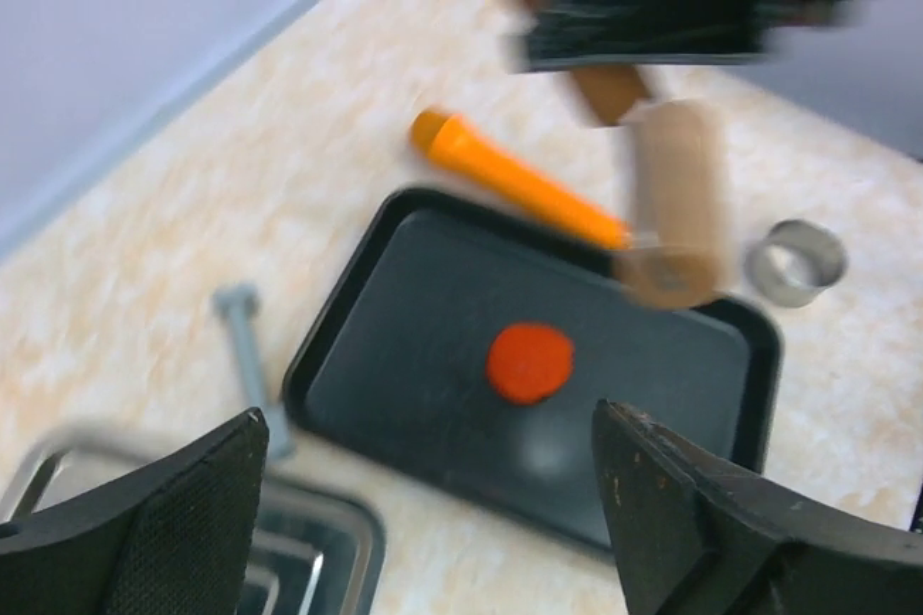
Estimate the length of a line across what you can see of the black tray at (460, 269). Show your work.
Real span ≈ 34.3 cm
Edge pixels: (335, 289), (761, 465)
Apparent span = sqrt((761 - 335)^2 + (465 - 289)^2) = 461 px
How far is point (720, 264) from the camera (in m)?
0.235
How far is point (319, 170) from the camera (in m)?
0.561
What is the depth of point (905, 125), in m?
0.649
